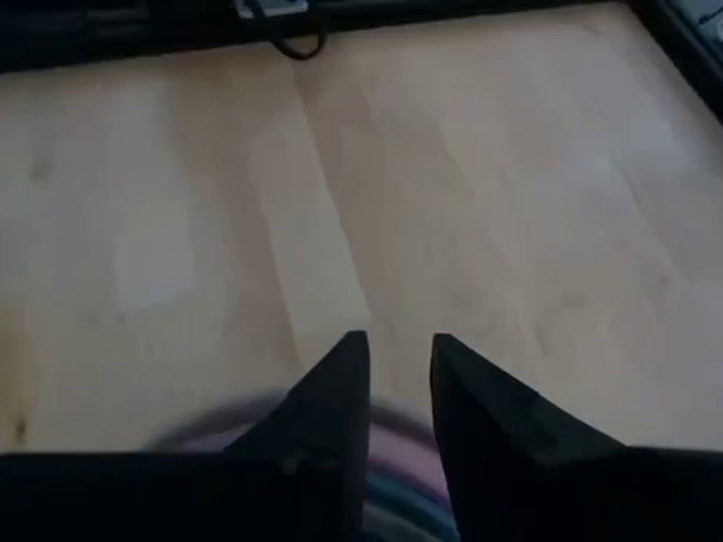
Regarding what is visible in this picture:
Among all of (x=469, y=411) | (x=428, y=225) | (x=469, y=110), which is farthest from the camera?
(x=469, y=110)

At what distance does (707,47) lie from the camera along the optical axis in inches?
15.27

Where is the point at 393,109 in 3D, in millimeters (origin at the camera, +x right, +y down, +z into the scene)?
(23, -114, 347)

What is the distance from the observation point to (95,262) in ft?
0.877

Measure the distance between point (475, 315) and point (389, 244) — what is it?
6.5 cm

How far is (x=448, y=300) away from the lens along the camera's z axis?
0.282m

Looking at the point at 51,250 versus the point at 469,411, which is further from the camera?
the point at 51,250

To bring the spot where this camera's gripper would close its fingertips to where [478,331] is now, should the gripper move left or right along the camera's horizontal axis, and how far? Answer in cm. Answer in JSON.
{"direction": "right", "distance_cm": 5.8}

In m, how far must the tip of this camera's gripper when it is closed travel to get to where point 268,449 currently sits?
0.053

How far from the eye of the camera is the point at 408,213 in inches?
12.09

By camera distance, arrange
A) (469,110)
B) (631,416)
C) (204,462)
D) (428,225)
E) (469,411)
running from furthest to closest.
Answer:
(469,110)
(428,225)
(631,416)
(469,411)
(204,462)

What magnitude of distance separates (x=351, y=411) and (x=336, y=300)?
201 mm

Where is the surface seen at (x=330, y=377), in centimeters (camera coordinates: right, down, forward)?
(-0.5, 1.8, 8.2)

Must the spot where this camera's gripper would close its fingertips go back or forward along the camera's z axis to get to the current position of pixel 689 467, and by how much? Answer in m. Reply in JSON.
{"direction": "back", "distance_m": 0.074}

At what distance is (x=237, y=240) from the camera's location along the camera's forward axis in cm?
28.4

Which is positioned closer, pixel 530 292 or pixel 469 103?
pixel 530 292

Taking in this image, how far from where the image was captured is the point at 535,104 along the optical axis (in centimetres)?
36.5

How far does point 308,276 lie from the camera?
27.9cm

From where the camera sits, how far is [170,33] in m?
0.344

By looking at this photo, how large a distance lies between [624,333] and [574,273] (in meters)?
0.044

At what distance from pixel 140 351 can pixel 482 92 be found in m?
0.291

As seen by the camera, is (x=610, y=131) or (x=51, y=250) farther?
(x=610, y=131)

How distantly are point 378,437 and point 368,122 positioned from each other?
20.8 cm

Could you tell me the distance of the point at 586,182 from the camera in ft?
1.095

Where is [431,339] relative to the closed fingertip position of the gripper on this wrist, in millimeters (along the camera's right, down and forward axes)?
(31, 19, 160)

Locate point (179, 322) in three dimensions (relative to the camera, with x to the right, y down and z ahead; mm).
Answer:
(-97, 28, 258)

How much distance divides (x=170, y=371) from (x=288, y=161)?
14.9 cm
